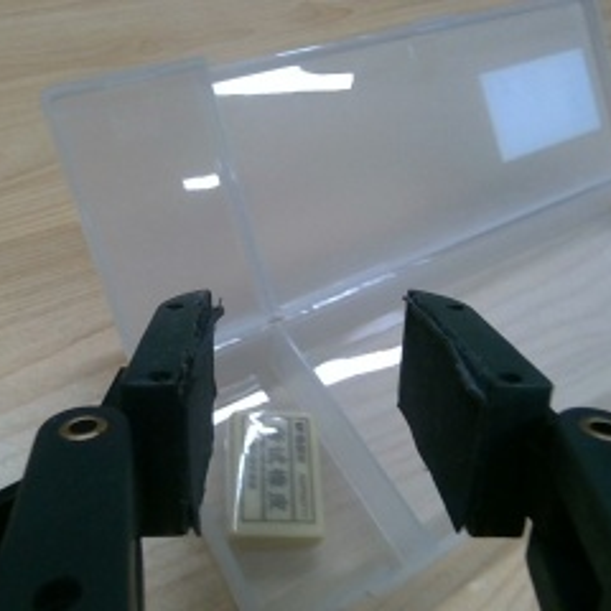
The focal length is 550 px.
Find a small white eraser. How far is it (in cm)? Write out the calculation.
Position in the image: (276, 472)
Edge pixels: (274, 413), (274, 543)
Size in pixels = 543 - 413 = 130 px
Real size ≈ 3.4 cm
Depth = focal length * real size / size in pixels = 550 * 3.4 / 130 = 14.4 cm
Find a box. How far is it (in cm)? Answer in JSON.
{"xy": [316, 179], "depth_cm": 16.5}
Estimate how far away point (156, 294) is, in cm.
14.4
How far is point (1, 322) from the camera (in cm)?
17.1
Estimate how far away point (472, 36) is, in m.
0.190
